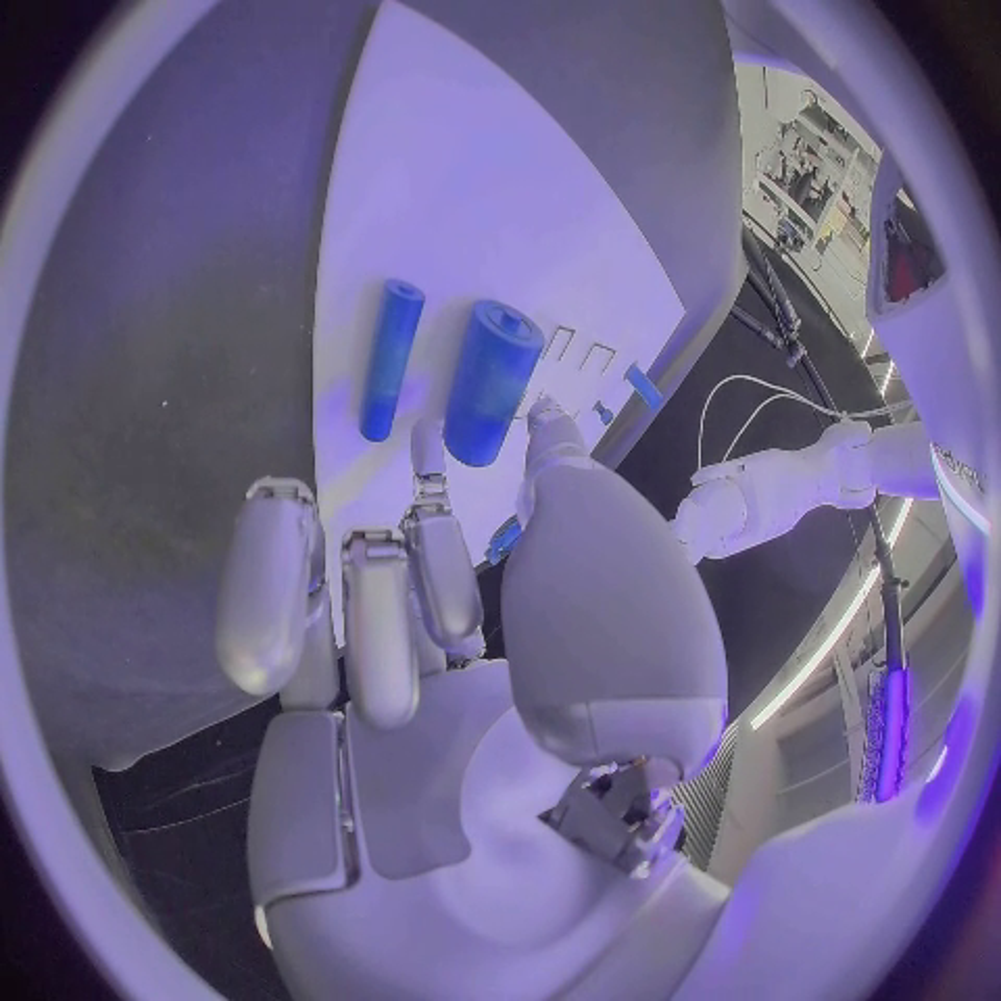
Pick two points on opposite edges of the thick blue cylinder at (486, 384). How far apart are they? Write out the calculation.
Real size ≈ 2.9 cm
Endpoints: (455, 374), (521, 396)
Size in pixels = √((521 − 455)² + (396 − 374)²) = 70 px
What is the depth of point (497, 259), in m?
0.101
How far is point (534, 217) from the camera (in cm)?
9.5
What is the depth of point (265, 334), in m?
0.066
